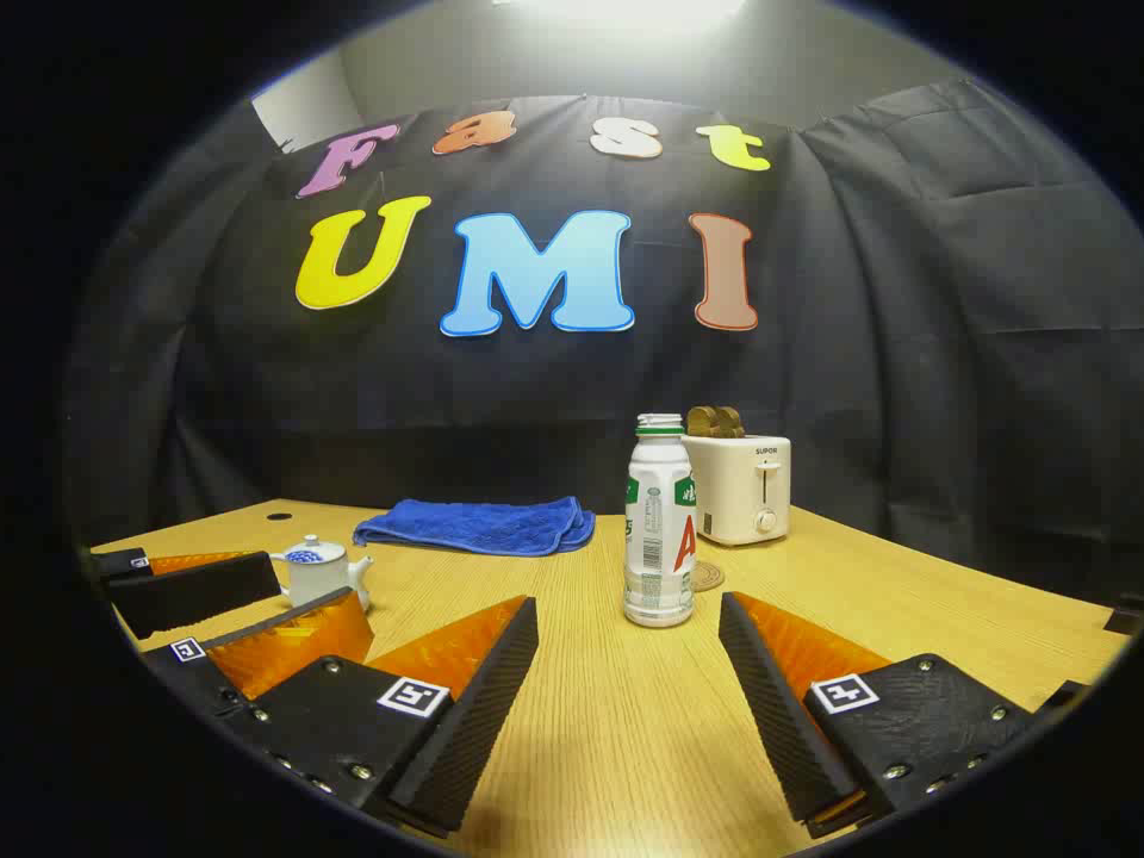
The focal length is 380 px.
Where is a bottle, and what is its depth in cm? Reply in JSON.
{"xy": [658, 490], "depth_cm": 27.8}
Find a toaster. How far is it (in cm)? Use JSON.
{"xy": [738, 462], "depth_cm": 47.7}
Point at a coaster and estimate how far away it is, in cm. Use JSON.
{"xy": [706, 579], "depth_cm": 38.4}
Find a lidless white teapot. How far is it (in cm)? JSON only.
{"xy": [324, 570], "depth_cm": 21.7}
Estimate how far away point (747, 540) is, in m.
0.486
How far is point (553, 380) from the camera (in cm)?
64.6
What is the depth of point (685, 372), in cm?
69.3
